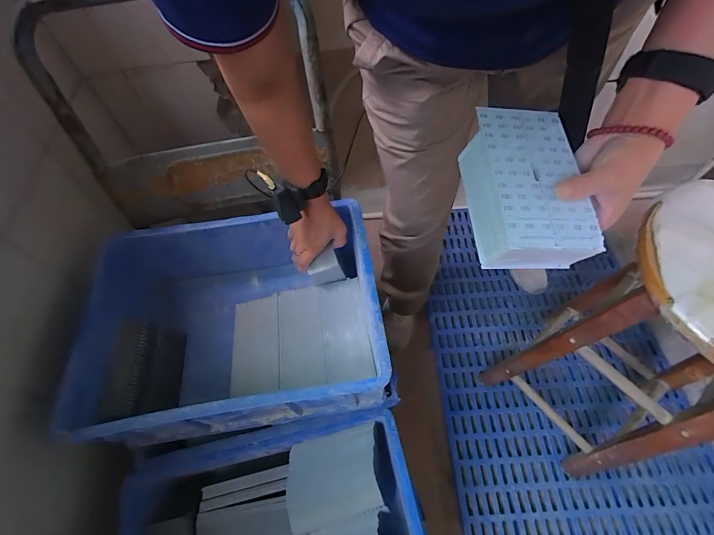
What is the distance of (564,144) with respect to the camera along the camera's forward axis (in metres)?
0.336

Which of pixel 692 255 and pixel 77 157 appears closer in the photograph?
pixel 692 255

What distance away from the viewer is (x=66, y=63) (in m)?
0.683

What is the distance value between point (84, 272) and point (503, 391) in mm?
982

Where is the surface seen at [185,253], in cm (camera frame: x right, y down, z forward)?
(-33.4, -2.7, 67.5)

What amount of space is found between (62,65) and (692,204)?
1068 mm

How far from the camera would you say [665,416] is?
0.511 metres

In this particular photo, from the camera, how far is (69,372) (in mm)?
504

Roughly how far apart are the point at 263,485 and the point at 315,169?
0.565 meters

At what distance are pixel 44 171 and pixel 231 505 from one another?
66.7 centimetres

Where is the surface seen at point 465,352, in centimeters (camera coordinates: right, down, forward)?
(29.9, 23.5, 95.2)

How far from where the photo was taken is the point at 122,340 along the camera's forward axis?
0.586m

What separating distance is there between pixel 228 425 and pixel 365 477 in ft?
0.841

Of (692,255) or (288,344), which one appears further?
(288,344)

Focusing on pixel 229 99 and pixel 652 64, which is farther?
pixel 229 99

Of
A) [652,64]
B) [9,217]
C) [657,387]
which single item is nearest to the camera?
[652,64]

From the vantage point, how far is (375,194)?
1303mm

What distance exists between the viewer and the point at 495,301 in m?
1.020

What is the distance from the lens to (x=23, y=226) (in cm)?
54.1

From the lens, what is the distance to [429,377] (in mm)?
1009

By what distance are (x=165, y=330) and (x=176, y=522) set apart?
0.327 m

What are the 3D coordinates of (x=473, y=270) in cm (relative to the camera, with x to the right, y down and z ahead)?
(35.7, 0.9, 106.0)

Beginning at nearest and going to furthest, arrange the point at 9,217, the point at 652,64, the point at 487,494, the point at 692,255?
the point at 652,64 → the point at 692,255 → the point at 9,217 → the point at 487,494
